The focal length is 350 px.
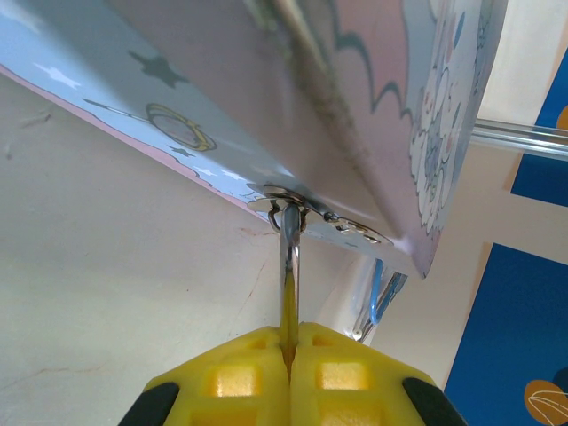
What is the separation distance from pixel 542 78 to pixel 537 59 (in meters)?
0.041

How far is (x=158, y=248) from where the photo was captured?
0.123m

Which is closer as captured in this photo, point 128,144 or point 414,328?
point 128,144

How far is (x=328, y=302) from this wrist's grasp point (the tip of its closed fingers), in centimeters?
22.8

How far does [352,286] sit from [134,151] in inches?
11.89

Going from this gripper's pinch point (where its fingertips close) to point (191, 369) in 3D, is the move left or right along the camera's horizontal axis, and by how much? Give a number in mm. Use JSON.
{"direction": "left", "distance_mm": 20}

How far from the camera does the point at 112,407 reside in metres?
0.127

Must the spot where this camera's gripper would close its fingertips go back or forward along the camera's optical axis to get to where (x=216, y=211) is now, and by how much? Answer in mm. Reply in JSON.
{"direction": "forward", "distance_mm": 51}

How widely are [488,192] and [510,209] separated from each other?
0.053 metres

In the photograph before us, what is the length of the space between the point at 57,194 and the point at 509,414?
2.235 feet

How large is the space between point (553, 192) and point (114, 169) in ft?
2.602

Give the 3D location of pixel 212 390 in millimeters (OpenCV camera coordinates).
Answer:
(-13, 33, 65)

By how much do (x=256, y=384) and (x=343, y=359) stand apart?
0.018 metres

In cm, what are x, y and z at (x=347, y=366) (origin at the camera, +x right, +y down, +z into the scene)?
(1.3, 3.1, 7.1)

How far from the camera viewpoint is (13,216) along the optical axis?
0.082 meters

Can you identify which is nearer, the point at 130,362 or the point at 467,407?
the point at 130,362

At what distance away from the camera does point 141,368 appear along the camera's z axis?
0.134 meters

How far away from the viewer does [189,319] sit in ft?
0.495

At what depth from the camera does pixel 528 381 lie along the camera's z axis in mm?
545

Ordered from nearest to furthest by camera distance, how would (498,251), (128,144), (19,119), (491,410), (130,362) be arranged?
1. (19,119)
2. (128,144)
3. (130,362)
4. (491,410)
5. (498,251)

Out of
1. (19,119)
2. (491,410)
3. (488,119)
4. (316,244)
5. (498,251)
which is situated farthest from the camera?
(488,119)

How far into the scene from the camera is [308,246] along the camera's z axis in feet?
0.775

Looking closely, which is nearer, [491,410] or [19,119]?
[19,119]

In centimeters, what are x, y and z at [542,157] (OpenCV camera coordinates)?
(51.9, -11.1, 69.4)

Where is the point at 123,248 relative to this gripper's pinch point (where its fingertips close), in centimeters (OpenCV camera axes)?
(-5.3, -2.4, 1.7)

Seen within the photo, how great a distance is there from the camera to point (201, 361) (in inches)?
2.80

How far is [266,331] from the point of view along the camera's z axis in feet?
0.279
